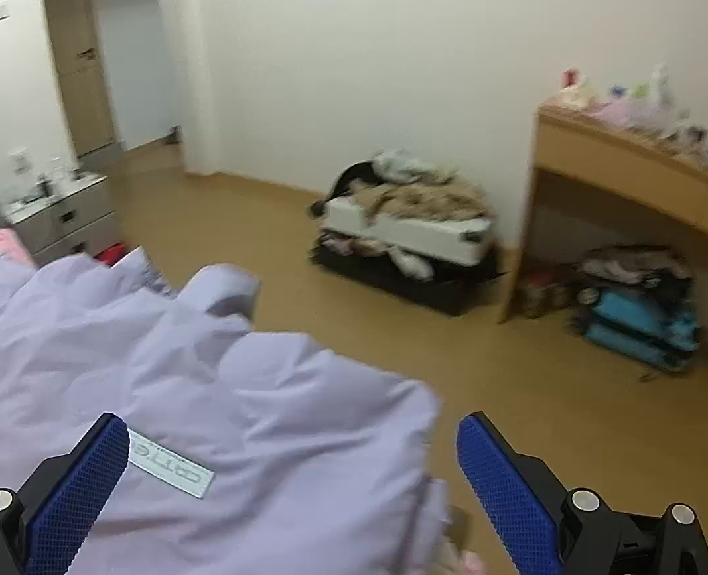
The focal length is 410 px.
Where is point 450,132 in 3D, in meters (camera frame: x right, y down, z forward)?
(0.399, -0.616, 1.546)

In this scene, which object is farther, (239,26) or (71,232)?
(239,26)

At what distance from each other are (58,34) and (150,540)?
370.9cm

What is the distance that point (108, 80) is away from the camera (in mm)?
2700

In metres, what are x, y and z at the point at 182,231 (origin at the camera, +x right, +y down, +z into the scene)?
(-0.837, -0.287, 1.893)

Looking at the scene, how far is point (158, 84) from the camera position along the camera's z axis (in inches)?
120.94

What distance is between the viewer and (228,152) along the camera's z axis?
7.695 ft

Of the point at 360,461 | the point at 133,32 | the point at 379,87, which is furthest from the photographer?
the point at 133,32

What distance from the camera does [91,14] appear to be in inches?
91.38

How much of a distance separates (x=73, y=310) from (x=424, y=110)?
160.1 centimetres

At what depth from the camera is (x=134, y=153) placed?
3.15 meters

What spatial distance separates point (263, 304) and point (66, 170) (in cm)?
117.6

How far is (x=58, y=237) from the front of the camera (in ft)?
4.40

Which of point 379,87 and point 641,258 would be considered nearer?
point 641,258

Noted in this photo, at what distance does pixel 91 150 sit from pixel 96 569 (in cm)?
362.8

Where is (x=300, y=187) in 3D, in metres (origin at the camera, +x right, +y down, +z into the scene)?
(-0.278, -0.539, 2.156)

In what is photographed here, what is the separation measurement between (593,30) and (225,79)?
1.88 meters

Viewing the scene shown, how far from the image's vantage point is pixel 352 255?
1.50m

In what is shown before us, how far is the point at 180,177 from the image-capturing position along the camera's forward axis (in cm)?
252.8

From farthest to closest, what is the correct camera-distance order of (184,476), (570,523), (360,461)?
(360,461) > (184,476) > (570,523)

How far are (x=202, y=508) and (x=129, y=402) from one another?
0.07 meters

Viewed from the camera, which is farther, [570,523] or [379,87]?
[379,87]

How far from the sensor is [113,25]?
2.51m
